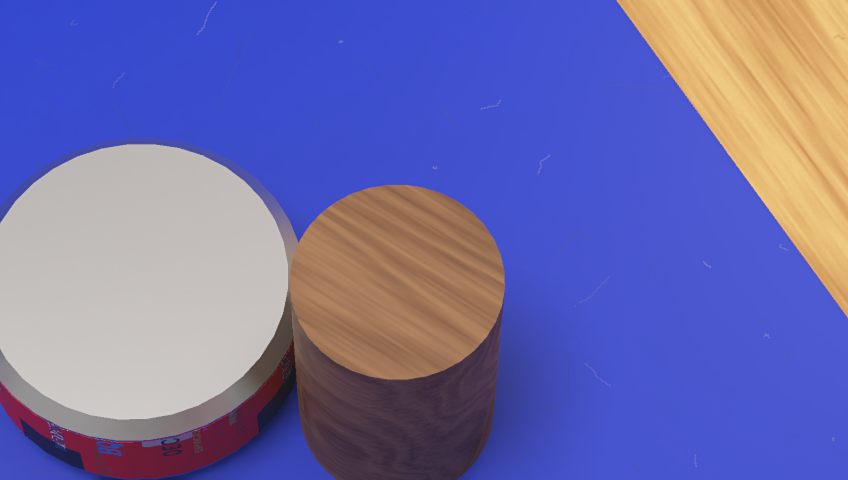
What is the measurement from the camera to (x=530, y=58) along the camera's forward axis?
77.8 cm

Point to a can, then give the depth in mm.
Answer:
(144, 308), 705 mm

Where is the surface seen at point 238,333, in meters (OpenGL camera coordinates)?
(-0.046, -0.023, -0.702)

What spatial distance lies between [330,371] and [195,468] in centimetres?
7.4

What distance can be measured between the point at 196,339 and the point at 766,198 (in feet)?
0.540

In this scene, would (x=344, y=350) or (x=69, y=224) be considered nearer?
(x=344, y=350)

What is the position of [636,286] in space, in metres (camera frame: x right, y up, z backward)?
(0.057, -0.012, -0.748)

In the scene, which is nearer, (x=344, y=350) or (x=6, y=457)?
(x=344, y=350)

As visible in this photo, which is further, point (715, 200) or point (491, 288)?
point (715, 200)

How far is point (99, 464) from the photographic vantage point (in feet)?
2.331

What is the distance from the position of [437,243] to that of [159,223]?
8.6cm

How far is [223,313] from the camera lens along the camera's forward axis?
2.311 feet

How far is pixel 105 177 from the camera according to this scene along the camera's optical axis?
0.721m

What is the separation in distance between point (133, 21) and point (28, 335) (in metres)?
0.118

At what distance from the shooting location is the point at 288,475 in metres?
0.723

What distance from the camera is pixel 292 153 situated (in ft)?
2.507

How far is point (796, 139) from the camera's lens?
76.7 cm

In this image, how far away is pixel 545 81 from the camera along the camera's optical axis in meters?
0.775
